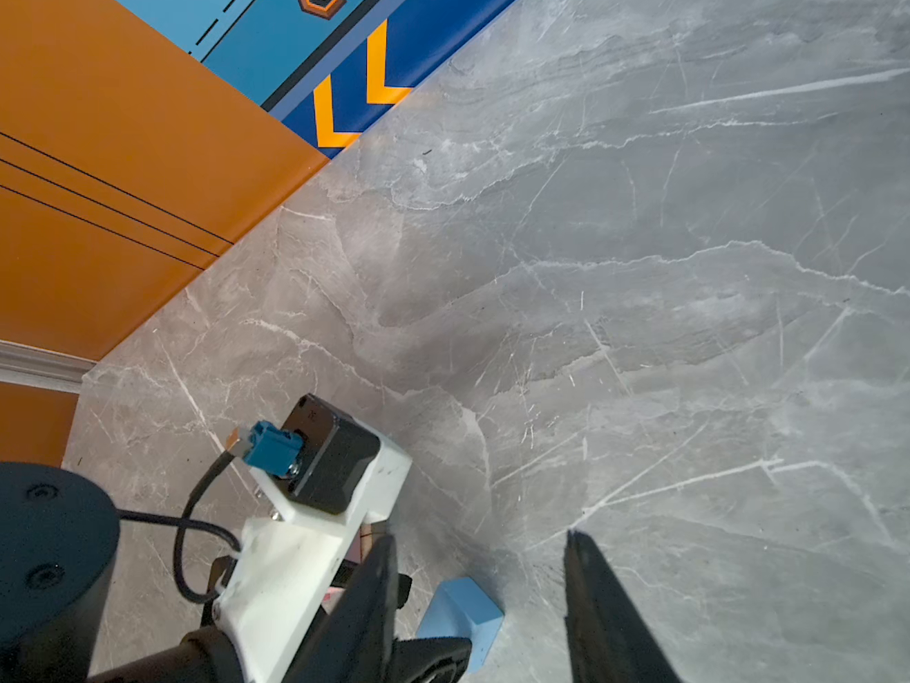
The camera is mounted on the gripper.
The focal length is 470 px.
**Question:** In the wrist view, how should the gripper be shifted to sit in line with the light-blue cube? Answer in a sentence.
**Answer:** Pointing the fingers straight at the light-blue cube calls for a shift of 0.7 centimetres to the left and 16.0 centimetres down.

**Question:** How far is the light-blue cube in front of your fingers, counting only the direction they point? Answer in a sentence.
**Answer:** The forward offset of the light-blue cube from the gripper's fingertips along the gripper's pointing direction is 8.5 centimetres.

